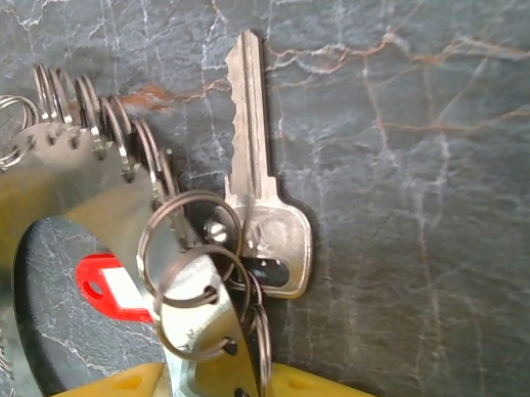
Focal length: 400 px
Does the silver key near [276, 254] sit sideways between the small red-headed key near [105, 285] and the image's left edge?
a: yes
b: no

b: no

If the image were flipped top-to-bottom, would the small red-headed key near [105, 285] lie to the left or right of the silver key near [276, 254]?
a: left
b: right

a: left

